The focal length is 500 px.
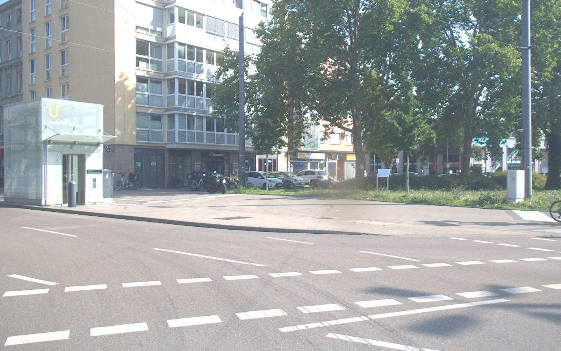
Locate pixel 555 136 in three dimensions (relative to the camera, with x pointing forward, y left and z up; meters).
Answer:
(39.28, -21.54, 2.93)

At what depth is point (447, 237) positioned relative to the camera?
10.4 m

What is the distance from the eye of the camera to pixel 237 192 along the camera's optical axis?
2530cm

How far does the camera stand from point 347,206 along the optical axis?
18297mm

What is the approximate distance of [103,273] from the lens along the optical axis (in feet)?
20.9

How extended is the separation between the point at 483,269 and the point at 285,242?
11.7 feet

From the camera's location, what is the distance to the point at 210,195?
2384 centimetres

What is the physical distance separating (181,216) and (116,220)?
186 centimetres

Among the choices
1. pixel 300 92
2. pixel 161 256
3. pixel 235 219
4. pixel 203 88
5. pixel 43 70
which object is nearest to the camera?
pixel 161 256

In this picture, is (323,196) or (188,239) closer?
(188,239)

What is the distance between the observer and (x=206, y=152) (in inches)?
1758

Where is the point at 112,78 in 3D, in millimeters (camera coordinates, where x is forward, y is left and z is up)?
(37906, 12618, 6947)

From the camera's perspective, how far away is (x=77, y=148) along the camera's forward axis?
2239 cm

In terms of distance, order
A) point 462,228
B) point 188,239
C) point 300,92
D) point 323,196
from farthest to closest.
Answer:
1. point 300,92
2. point 323,196
3. point 462,228
4. point 188,239

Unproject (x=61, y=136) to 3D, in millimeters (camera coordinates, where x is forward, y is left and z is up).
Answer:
(21384, 9229, 1566)

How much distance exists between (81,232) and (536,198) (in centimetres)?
1649

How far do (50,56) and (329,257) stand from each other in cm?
4407

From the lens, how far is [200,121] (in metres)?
42.4

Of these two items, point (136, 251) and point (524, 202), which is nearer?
point (136, 251)

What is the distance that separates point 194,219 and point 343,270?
26.4 ft

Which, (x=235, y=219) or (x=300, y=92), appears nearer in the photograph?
(x=235, y=219)

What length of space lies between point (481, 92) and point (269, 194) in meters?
21.2

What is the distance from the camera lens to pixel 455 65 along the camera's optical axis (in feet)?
133
